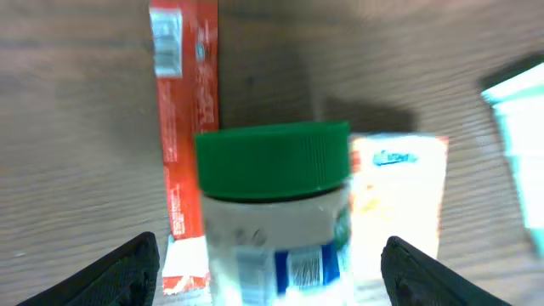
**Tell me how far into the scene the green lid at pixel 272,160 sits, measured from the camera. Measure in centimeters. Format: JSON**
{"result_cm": 9.2}

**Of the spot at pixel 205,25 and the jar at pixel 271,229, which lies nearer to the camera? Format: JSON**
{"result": "jar at pixel 271,229"}

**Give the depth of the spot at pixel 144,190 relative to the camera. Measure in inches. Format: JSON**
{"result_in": 6.0}

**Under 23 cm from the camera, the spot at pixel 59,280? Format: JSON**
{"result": true}

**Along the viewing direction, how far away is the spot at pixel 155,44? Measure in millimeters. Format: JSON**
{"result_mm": 134}

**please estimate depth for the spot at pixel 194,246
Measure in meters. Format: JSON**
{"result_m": 0.146}

